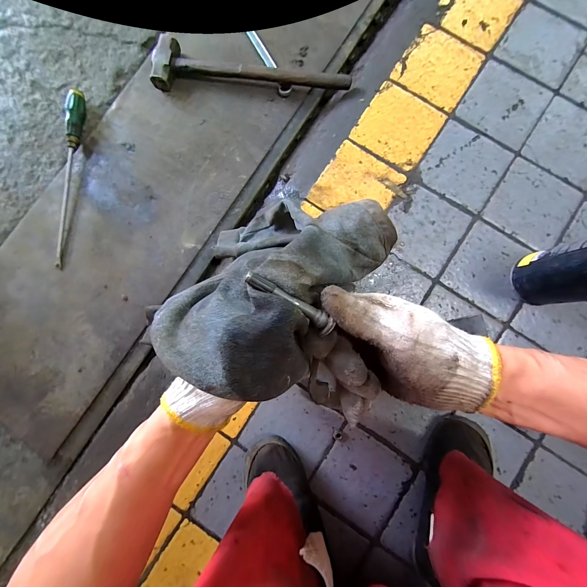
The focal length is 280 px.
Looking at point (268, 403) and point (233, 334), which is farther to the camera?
point (268, 403)

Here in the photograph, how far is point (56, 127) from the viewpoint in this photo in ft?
2.000

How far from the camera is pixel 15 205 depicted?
1.960ft

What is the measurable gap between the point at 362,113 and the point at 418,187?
7.55 inches

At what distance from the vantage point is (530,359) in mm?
211

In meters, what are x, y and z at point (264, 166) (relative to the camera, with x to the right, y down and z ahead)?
(-0.063, -0.272, 0.595)

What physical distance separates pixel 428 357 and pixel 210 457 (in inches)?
18.69

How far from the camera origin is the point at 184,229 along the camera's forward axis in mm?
581

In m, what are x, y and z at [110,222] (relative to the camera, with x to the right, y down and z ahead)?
(-0.386, -0.150, 0.584)

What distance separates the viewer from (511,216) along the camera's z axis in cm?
54.4

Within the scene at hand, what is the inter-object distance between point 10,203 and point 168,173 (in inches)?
13.67

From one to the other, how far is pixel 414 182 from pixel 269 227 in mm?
303

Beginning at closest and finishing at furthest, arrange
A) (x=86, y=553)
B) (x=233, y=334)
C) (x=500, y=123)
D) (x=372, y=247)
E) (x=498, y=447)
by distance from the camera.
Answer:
(x=233, y=334)
(x=86, y=553)
(x=372, y=247)
(x=498, y=447)
(x=500, y=123)

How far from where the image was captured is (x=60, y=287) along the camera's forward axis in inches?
22.42

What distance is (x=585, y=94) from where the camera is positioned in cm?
56.7

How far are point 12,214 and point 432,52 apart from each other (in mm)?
953

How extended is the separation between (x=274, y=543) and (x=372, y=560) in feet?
1.024

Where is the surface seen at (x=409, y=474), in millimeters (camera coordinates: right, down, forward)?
(210, 328, 503)

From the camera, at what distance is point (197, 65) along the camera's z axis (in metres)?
0.593

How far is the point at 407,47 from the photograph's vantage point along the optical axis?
1.907 feet

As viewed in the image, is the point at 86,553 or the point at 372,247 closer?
the point at 86,553

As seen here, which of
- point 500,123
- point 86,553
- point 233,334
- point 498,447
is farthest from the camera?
point 500,123

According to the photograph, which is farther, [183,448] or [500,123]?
[500,123]
